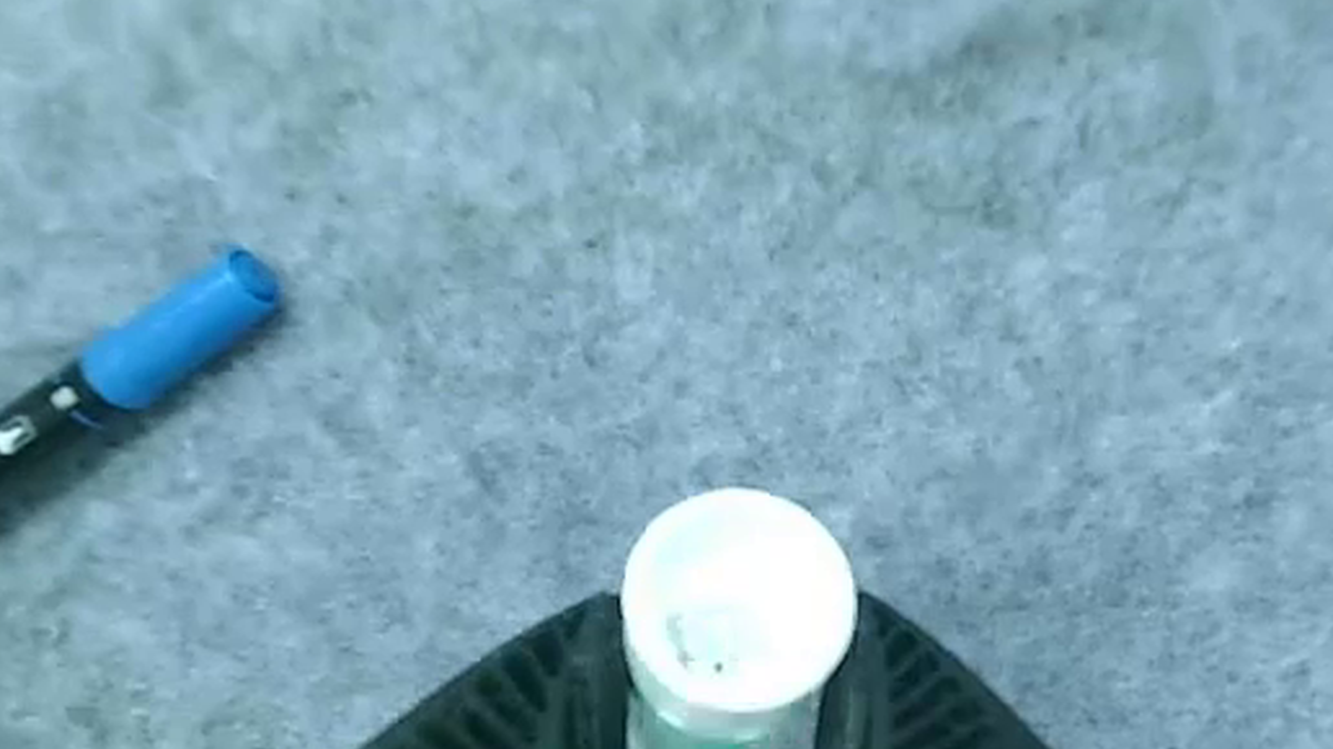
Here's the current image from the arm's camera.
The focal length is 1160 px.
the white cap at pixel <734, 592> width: 2.4 cm
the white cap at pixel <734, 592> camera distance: 11.4 cm
